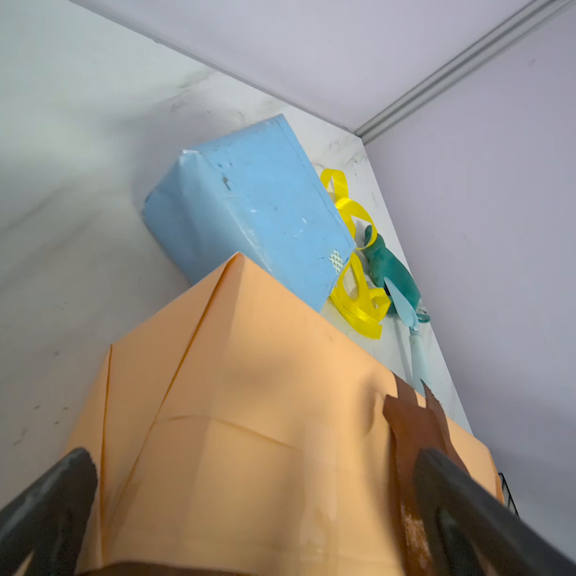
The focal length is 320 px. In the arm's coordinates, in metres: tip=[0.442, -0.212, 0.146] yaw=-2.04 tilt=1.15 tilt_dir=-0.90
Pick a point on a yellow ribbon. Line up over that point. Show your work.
Yellow ribbon: at (364, 310)
Spot straight below the gripper: (101, 473)
Gap right in the picture ≈ 0.298 m
Gap up in the picture ≈ 0.179 m
Picture right, in the arm's axes = (cos(yaw), sin(yaw)) = (cos(-2.04), sin(-2.04)) = (-0.452, -0.892)
Picture up, in the arm's axes = (-sin(yaw), cos(yaw)) = (0.892, -0.452)
Move = gap right × picture right + gap up × picture up = 0.298 × (-0.452, -0.892) + 0.179 × (0.892, -0.452) = (0.025, -0.347) m
Goal = tip + move = (0.442, -0.212) + (0.025, -0.347) = (0.467, -0.559) m
Distance to move = √(0.025² + (-0.347)²) = 0.348 m
Already lined up (within 0.02 m)? 0.348 ≥ 0.02, so no
